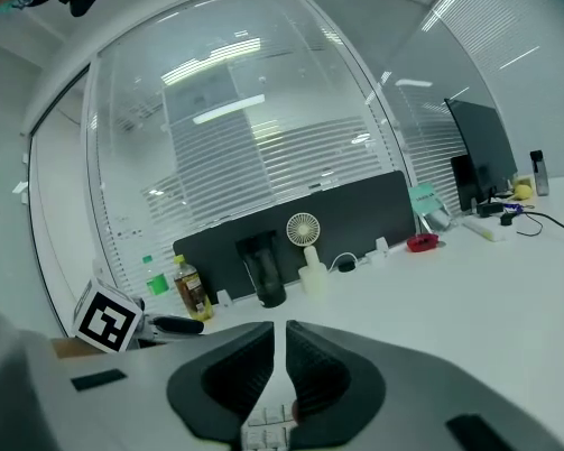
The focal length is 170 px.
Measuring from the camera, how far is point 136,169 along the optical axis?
1.758ft

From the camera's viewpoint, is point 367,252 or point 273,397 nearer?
point 273,397

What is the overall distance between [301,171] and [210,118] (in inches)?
15.46

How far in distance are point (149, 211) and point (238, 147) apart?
0.40 metres

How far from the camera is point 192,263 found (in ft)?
1.58

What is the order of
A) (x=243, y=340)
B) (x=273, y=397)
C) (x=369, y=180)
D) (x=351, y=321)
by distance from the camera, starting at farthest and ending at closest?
(x=369, y=180) → (x=351, y=321) → (x=273, y=397) → (x=243, y=340)

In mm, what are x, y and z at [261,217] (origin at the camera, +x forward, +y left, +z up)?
(488, 58, 25)

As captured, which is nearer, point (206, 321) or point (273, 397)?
point (273, 397)

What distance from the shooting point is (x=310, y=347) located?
0.07 metres

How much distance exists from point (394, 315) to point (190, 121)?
0.83 m

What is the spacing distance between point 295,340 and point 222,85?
80.9cm

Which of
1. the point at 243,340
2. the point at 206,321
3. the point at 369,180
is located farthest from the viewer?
the point at 369,180

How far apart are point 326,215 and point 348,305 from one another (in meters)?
0.26

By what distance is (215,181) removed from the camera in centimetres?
55.1

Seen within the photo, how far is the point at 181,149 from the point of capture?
54.7 centimetres

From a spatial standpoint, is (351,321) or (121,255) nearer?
(351,321)

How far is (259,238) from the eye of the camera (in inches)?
16.08

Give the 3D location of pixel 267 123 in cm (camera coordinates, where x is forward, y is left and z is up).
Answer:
(55.3, 4.9, 35.7)

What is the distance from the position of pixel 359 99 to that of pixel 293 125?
0.30 metres

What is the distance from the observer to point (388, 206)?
50.9 centimetres

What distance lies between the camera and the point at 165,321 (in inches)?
8.77

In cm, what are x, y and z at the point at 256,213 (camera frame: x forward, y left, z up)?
(48.7, 7.4, 3.5)

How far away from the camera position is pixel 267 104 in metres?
0.55
